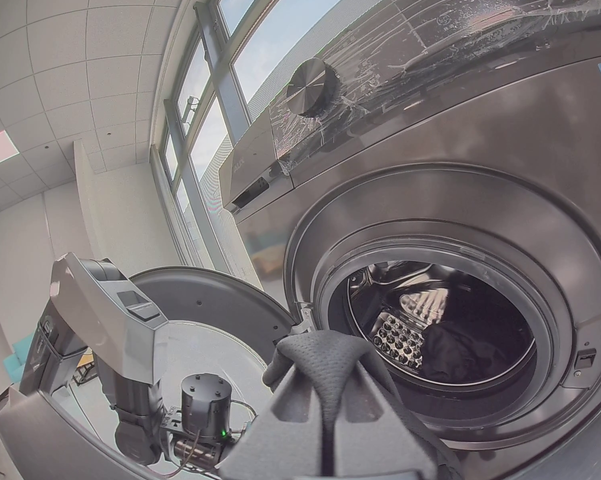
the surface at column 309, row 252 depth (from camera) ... 11.3 inches
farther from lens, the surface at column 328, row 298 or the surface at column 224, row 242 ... The surface at column 224, row 242
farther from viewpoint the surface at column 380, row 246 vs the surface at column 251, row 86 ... The surface at column 251, row 86
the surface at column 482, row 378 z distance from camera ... 8.9 inches
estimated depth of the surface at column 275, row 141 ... 9.5 inches
